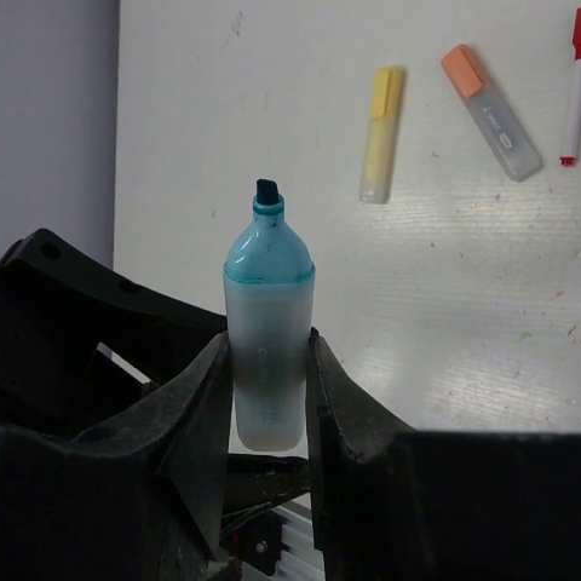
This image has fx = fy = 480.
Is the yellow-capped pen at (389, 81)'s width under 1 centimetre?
No.
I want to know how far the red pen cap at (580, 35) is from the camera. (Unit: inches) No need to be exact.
13
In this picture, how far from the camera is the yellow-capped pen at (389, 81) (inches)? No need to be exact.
16
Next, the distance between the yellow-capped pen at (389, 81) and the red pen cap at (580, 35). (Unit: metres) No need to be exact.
0.14
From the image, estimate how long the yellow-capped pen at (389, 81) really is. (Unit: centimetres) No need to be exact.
12
